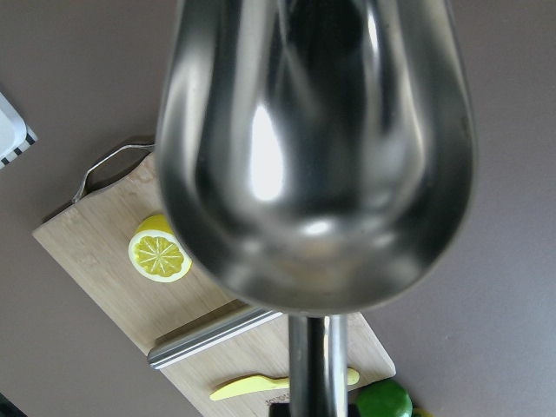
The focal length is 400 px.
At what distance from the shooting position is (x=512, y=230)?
14.20 inches

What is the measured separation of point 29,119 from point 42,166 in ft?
0.149

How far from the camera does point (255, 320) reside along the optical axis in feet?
1.269

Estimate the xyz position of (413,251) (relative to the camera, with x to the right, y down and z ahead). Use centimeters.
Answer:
(4.0, 1.3, 12.1)

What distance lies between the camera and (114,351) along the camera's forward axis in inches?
18.89

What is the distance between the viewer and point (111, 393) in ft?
1.679

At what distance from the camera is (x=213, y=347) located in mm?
437

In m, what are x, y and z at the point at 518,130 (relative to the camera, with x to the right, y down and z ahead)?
(0.194, -0.062, 0.326)

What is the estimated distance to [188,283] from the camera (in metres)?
0.403

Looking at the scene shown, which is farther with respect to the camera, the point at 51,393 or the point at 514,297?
the point at 51,393

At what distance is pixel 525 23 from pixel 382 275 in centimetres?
27.8

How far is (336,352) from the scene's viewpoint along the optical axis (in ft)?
0.361

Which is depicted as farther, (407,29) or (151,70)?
(151,70)

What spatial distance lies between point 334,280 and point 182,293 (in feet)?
1.059

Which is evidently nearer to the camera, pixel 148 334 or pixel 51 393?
pixel 148 334

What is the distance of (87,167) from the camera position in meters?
0.381

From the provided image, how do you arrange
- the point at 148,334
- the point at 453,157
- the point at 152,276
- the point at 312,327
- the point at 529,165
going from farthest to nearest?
the point at 148,334 > the point at 152,276 > the point at 529,165 > the point at 453,157 > the point at 312,327

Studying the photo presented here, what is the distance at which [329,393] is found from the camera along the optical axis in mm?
106

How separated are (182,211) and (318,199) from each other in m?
0.043

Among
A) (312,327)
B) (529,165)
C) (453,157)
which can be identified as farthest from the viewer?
(529,165)

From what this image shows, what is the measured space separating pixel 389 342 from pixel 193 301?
0.212 m

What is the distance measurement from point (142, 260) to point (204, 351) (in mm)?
136

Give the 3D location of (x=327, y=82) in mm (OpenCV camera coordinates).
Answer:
(16, -40, 131)
